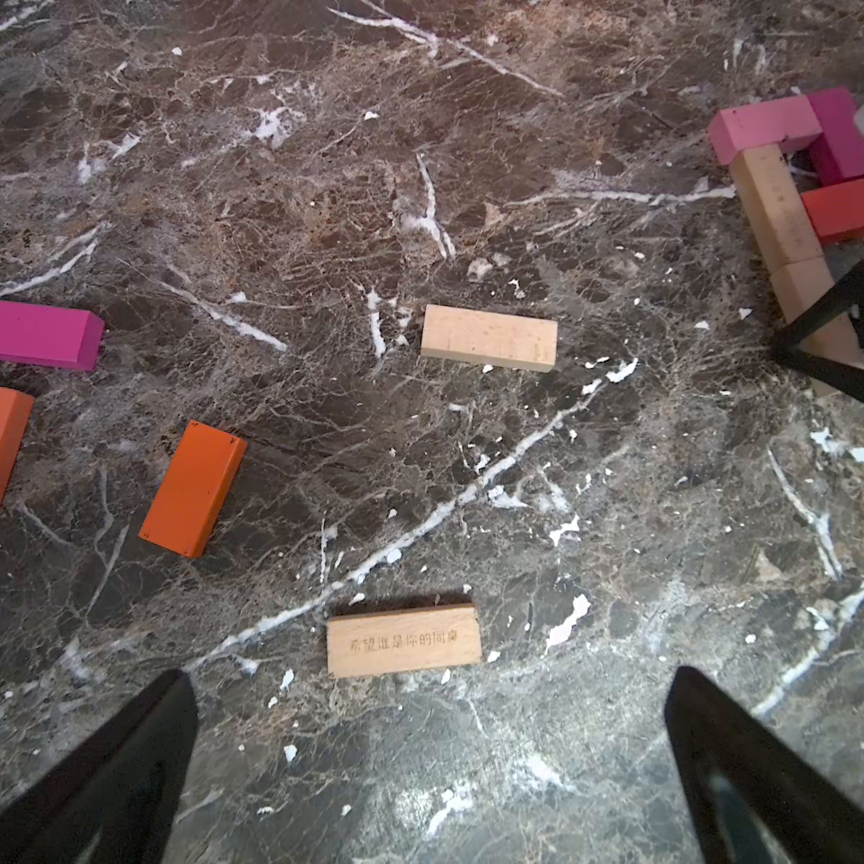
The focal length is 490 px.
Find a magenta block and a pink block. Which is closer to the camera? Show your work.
Magenta block: at (35, 334), depth ≈ 26.2 cm
Pink block: at (763, 128), depth ≈ 30.5 cm
Compare the depths: 26.2 < 30.5
Answer: magenta block
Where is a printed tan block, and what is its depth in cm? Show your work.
Pixel: (403, 641)
Edges: (327, 647), (479, 633)
Size in the image = √((479 − 327)² + (647 − 633)²) = 153 px
Actual size ≈ 7.4 cm
Depth = focal length × actual size ÷ size in the image = 490 × 7.4 ÷ 153 = 23.7 cm
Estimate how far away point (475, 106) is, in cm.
31.9
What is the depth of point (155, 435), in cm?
26.8
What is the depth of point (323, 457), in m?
0.268
